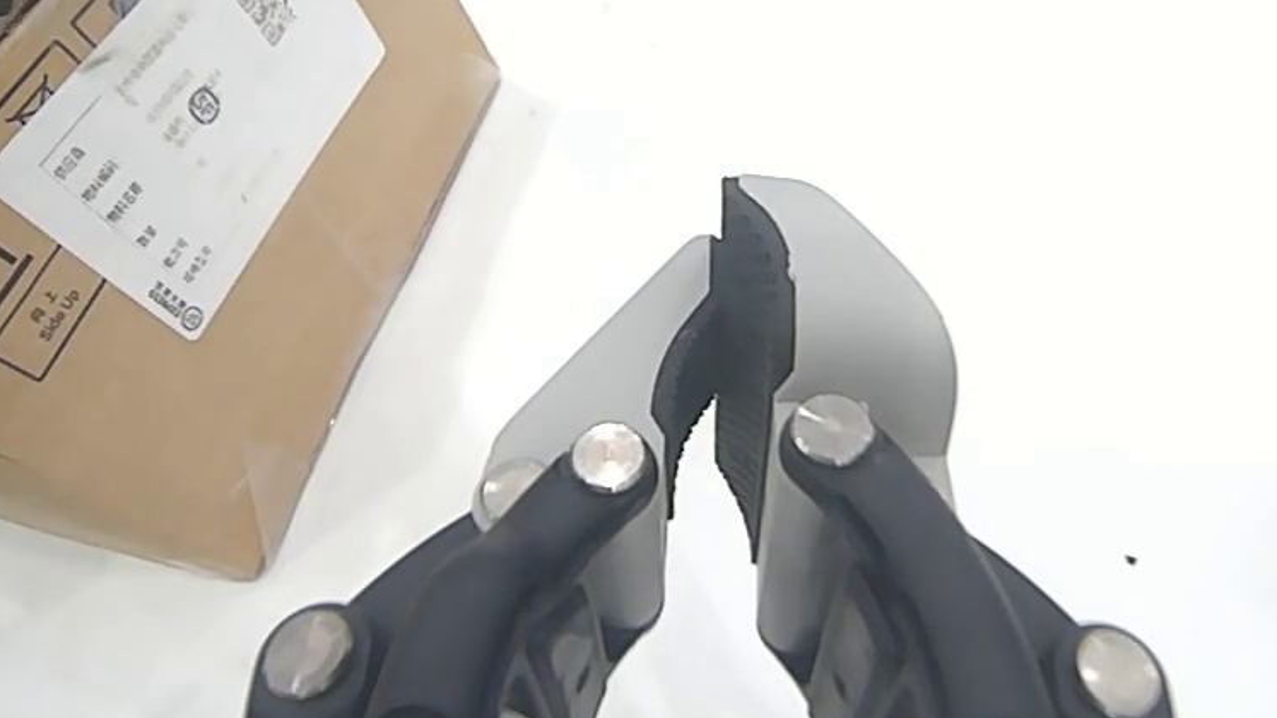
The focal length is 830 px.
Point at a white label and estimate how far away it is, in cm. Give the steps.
Location: (171, 151)
Endpoints: (118, 22), (307, 169)
Apparent size = √((307 - 118)² + (169 - 22)²) = 239 px
True size ≈ 7.2 cm
Distance = focal length × true size / apparent size = 830 × 7.2 / 239 = 25.0 cm
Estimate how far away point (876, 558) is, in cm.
7.5
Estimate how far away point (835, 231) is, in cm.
10.8
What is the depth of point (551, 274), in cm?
31.6
